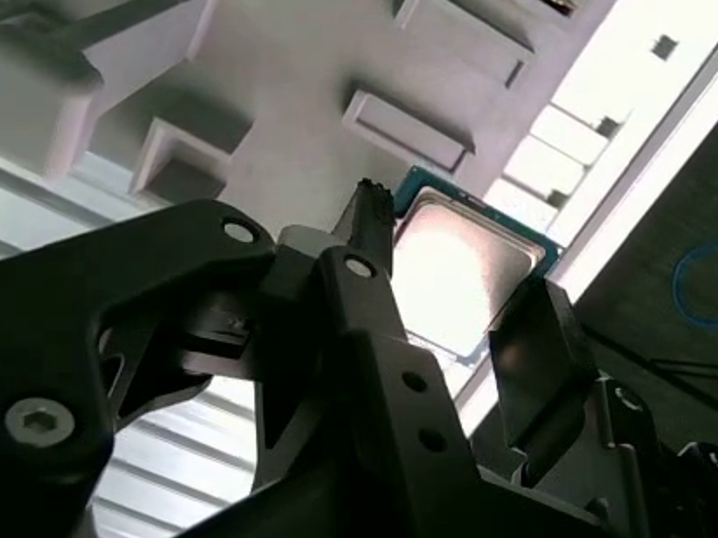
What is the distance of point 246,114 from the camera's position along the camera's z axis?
314mm

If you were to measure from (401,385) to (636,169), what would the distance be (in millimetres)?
267

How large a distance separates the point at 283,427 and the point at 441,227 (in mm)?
58

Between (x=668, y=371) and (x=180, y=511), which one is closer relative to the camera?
(x=180, y=511)

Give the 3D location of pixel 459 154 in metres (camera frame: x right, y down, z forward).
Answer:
(0.044, -0.050, 0.304)

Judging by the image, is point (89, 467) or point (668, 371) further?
point (668, 371)

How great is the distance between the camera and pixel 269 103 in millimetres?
311

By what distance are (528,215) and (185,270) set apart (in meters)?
0.260

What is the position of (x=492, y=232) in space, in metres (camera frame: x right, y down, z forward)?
(0.028, -0.008, 0.146)

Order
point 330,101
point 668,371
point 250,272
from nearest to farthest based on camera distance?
point 250,272 → point 330,101 → point 668,371

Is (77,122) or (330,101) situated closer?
(77,122)

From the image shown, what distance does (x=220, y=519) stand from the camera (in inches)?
2.74

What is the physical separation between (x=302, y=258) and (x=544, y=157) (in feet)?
0.741

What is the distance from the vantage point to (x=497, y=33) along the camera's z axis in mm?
279

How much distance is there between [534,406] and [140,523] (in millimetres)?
404

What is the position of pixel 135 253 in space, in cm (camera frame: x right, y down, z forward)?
(-3.1, -0.2, 9.7)

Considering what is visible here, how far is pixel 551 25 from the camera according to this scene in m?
0.283

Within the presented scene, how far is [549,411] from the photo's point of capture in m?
0.129

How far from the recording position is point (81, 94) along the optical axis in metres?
0.174

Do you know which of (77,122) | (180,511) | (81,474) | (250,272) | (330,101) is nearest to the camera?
(81,474)

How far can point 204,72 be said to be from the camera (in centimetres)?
30.7

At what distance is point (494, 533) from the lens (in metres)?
0.071

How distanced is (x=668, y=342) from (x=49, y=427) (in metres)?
1.438
